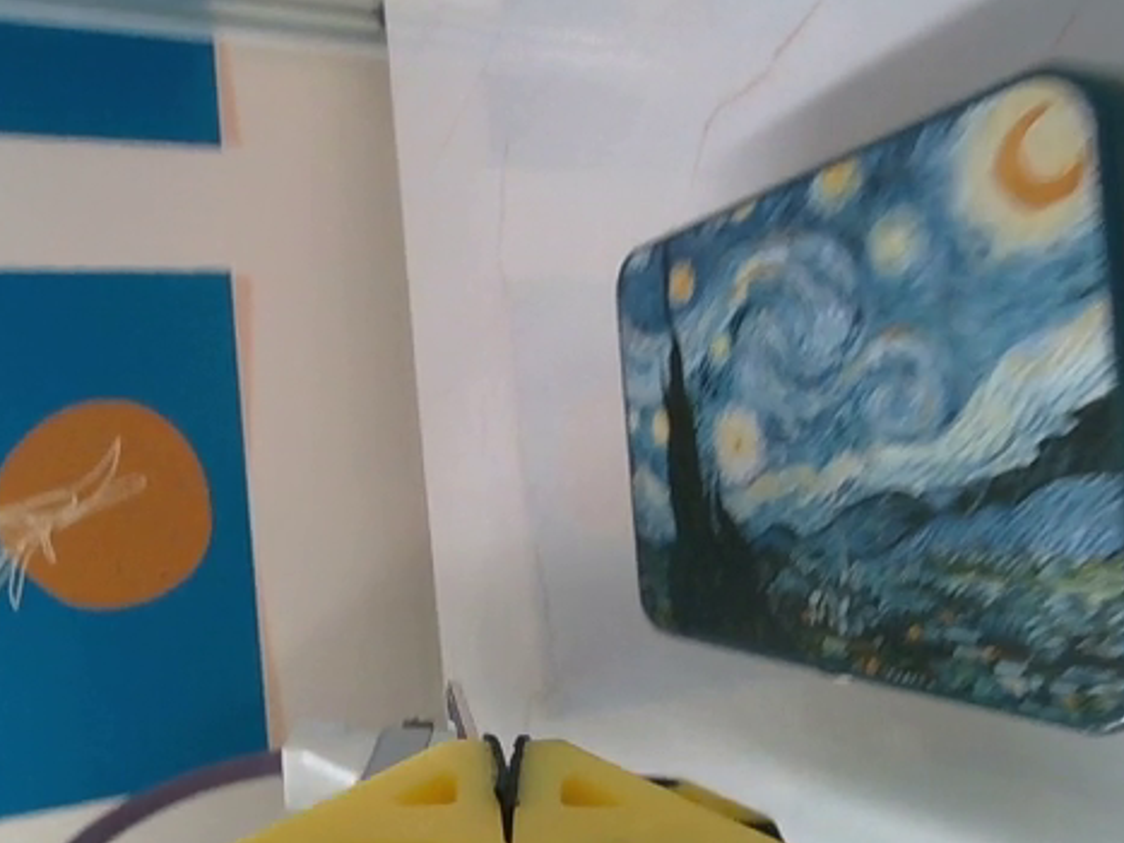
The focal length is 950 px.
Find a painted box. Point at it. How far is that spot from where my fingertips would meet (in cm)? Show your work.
Where the fingertips would meet: at (514, 791), depth ≈ 9.4 cm
Painted box: at (951, 381), depth ≈ 20.2 cm
Ahead = object depth − fingertip depth = 20.2 − 9.4 = 10.8 cm
Right of the fingertips ≈ 9.5 cm
Down from the fingertips ≈ -4.9 cm
Straight-line distance = √(ahead² + right² + down²) = √(10.8² + 9.5² + (-4.9)²) = 15.2 cm
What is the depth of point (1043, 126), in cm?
17.9
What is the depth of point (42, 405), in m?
0.722
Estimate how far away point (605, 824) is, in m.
0.074
